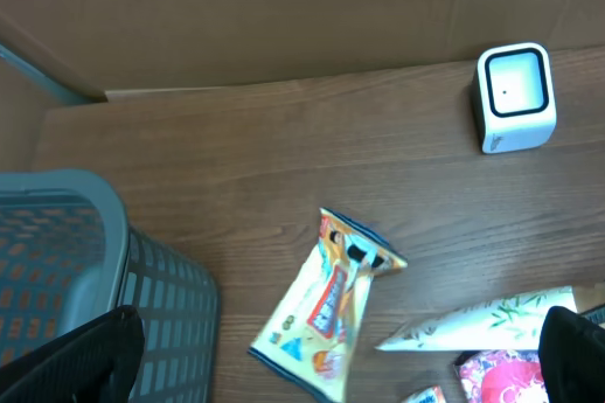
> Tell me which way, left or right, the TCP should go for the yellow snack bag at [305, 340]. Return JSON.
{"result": "left"}
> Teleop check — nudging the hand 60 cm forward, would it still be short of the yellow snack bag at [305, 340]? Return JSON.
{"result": false}
